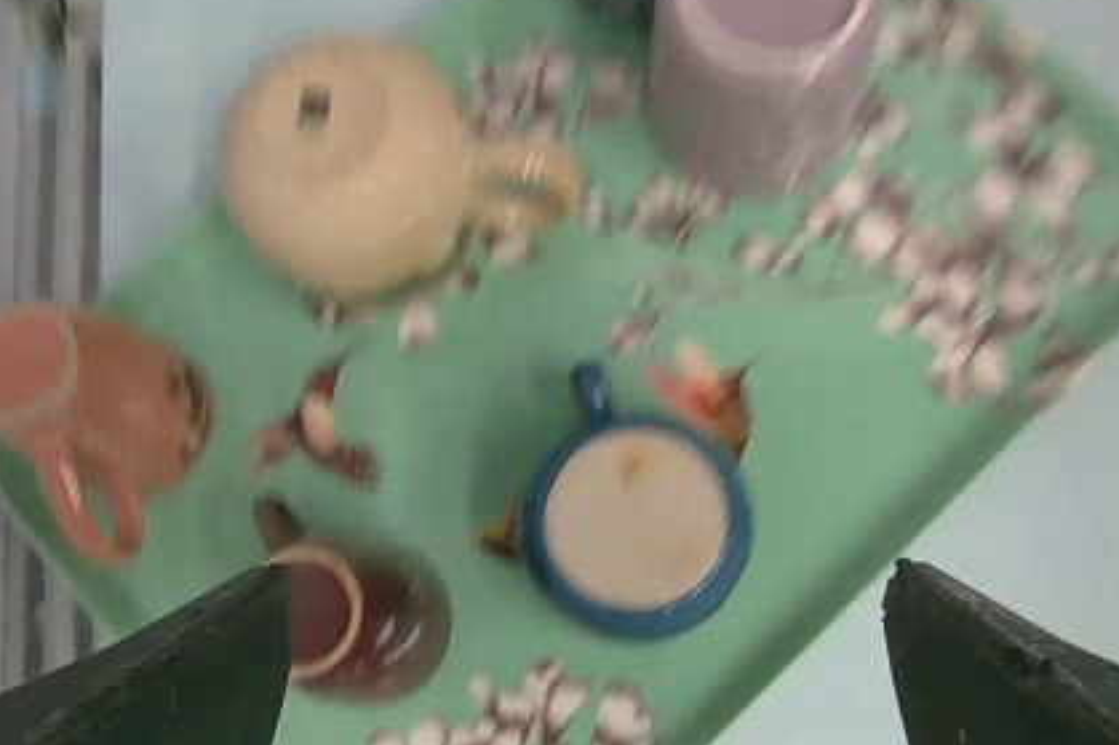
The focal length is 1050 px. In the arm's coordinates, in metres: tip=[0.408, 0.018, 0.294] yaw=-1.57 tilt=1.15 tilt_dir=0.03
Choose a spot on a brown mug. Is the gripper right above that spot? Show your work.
Brown mug: pixel (89, 396)
Where the gripper would land: (640, 688)
Offset right in the picture ~ -0.189 m
Offset up in the picture ~ 0.095 m
Picture right, in the arm's axes = (cos(yaw), sin(yaw)) = (cos(-1.57), sin(-1.57)) = (0.001, -1.000)
Picture up, in the arm's axes = (-sin(yaw), cos(yaw)) = (1.000, 0.001)
Move = offset right * picture right + offset up * picture up = -0.189 * (0.001, -1.000) + 0.095 * (1.000, 0.001) = (0.095, 0.189) m
Target = tip + move = (0.408, 0.018) + (0.095, 0.189) = (0.503, 0.207) m
Length of the move = sqrt(0.095**2 + 0.189**2) = 0.212 m
Lined up (within 0.02 m)? 0.212 >= 0.02, so no
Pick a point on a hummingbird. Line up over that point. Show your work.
Hummingbird: pixel (308, 431)
Where the gripper would land: (640, 688)
Offset right in the picture ~ -0.137 m
Offset up in the picture ~ 0.105 m
Picture right, in the arm's axes = (cos(yaw), sin(yaw)) = (cos(-1.57), sin(-1.57)) = (0.001, -1.000)
Picture up, in the arm's axes = (-sin(yaw), cos(yaw)) = (1.000, 0.001)
Move = offset right * picture right + offset up * picture up = -0.137 * (0.001, -1.000) + 0.105 * (1.000, 0.001) = (0.105, 0.137) m
Target = tip + move = (0.408, 0.018) + (0.105, 0.137) = (0.513, 0.155) m
Length of the move = sqrt(0.105**2 + 0.137**2) = 0.173 m
Already lined up (within 0.02 m)? 0.173 >= 0.02, so no
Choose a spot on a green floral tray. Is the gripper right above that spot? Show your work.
Green floral tray: pixel (914, 305)
Where the gripper would land: (640, 688)
Offset right in the picture ~ 0.117 m
Offset up in the picture ~ 0.155 m
Picture right, in the arm's axes = (cos(yaw), sin(yaw)) = (cos(-1.57), sin(-1.57)) = (0.001, -1.000)
Picture up, in the arm's axes = (-sin(yaw), cos(yaw)) = (1.000, 0.001)
Move = offset right * picture right + offset up * picture up = 0.117 * (0.001, -1.000) + 0.155 * (1.000, 0.001) = (0.155, -0.117) m
Target = tip + move = (0.408, 0.018) + (0.155, -0.117) = (0.563, -0.099) m
Length of the move = sqrt(0.155**2 + (-0.117)**2) = 0.194 m
Lined up (within 0.02 m)? 0.194 >= 0.02, so no
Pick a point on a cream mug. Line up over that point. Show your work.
Cream mug: pixel (356, 169)
Where the gripper would land: (640, 688)
Offset right in the picture ~ -0.093 m
Offset up in the picture ~ 0.170 m
Picture right, in the arm's axes = (cos(yaw), sin(yaw)) = (cos(-1.57), sin(-1.57)) = (0.001, -1.000)
Picture up, in the arm's axes = (-sin(yaw), cos(yaw)) = (1.000, 0.001)
Move = offset right * picture right + offset up * picture up = -0.093 * (0.001, -1.000) + 0.170 * (1.000, 0.001) = (0.170, 0.093) m
Target = tip + move = (0.408, 0.018) + (0.170, 0.093) = (0.578, 0.111) m
Length of the move = sqrt(0.170**2 + 0.093**2) = 0.194 m
Already lined up (within 0.02 m)? 0.194 >= 0.02, so no
